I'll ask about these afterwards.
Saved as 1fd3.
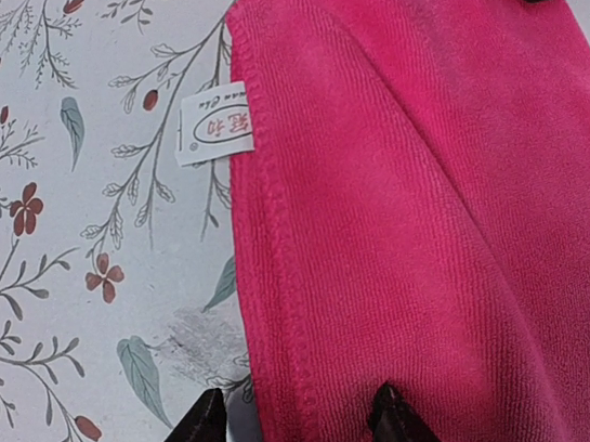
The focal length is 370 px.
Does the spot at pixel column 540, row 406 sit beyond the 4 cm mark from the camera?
yes
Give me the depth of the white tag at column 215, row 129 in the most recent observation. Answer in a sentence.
The depth is 11.3 cm.
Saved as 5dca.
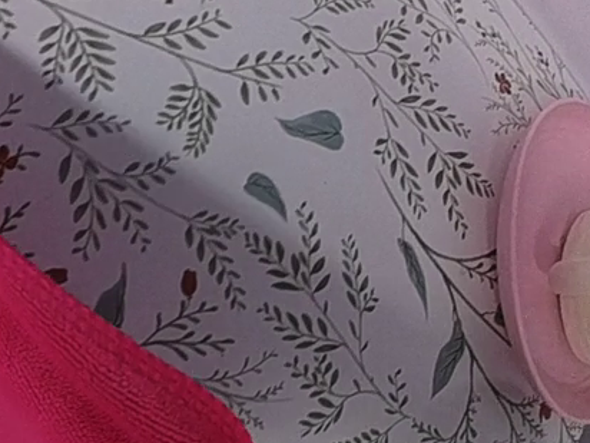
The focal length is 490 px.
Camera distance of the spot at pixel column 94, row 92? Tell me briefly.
Roughly 17.2 cm.
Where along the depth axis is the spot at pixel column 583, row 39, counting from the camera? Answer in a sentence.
It's about 31.5 cm away.
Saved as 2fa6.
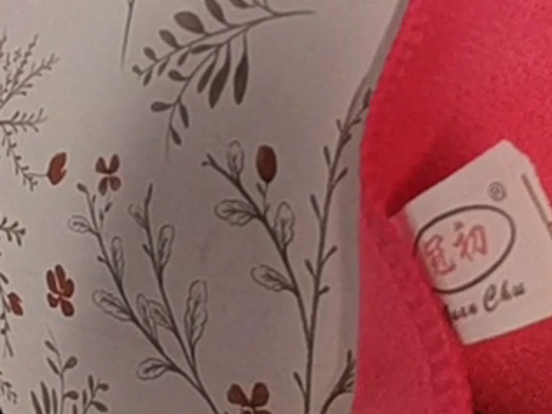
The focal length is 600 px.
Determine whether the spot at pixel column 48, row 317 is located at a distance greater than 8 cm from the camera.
yes
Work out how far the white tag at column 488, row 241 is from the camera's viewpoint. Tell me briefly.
Approximately 10.0 cm.
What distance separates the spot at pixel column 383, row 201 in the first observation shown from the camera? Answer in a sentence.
It's roughly 9.7 cm from the lens.
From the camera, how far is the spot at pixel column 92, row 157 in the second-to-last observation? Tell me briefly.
Depth: 16.9 cm.
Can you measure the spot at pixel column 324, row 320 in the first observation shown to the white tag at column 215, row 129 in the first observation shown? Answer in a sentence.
They're about 6.7 cm apart.
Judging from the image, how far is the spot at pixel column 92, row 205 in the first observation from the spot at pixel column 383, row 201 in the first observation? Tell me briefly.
Estimated: 9.4 cm.
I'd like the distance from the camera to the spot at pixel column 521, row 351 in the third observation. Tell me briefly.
Somewhere near 9.7 cm.
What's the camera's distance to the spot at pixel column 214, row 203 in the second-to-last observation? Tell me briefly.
Maybe 18.8 cm.
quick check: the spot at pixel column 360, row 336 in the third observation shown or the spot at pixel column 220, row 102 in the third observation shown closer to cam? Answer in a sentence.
The spot at pixel column 360, row 336 in the third observation shown sits closer.
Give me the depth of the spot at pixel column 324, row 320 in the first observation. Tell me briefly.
Estimated at 9.5 cm.
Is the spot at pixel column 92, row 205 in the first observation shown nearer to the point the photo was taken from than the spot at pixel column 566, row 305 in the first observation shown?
no
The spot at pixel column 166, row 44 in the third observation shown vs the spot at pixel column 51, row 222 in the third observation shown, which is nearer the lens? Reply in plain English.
The spot at pixel column 166, row 44 in the third observation shown, I think.
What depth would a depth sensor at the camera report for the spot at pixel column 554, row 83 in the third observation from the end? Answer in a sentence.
That's 10.3 cm.
